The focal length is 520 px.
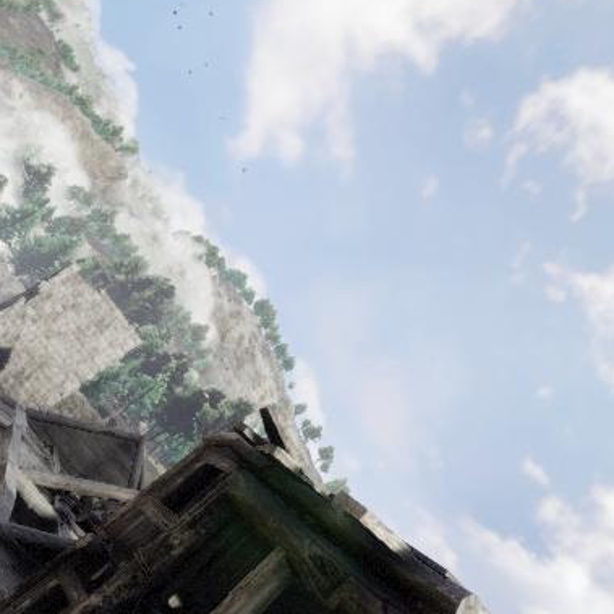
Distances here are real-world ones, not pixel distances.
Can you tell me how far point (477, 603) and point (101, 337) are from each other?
1222 inches

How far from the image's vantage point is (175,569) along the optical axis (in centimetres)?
807

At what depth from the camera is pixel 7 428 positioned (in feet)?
63.6

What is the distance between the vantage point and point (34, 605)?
8588 mm

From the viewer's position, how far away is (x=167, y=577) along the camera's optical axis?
8013 mm

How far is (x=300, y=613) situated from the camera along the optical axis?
8.43m

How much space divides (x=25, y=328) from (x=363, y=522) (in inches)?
1191

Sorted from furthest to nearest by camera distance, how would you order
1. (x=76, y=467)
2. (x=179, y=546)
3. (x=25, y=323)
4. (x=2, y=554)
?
(x=25, y=323) > (x=76, y=467) > (x=2, y=554) > (x=179, y=546)

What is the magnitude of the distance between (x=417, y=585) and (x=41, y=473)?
14409 millimetres

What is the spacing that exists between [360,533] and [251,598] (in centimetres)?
156

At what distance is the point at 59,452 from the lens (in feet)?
80.8

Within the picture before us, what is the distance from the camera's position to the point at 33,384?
30686mm

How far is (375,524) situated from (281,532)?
218 centimetres

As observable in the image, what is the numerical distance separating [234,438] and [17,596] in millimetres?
4226

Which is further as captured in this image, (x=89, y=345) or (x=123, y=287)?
(x=123, y=287)

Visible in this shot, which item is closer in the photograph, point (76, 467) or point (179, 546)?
point (179, 546)

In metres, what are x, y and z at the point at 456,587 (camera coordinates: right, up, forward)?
(1.37, -2.53, 4.72)

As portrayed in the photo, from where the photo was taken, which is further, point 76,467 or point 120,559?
point 76,467

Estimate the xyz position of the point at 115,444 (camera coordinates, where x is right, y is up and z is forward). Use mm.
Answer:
(-9158, -6603, 25889)

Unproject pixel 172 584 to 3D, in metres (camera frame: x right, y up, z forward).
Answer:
(-1.98, -4.13, 8.03)

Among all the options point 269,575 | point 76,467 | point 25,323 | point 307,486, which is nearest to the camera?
point 269,575

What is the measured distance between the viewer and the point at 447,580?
4827 mm

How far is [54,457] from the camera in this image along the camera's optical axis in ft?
74.7
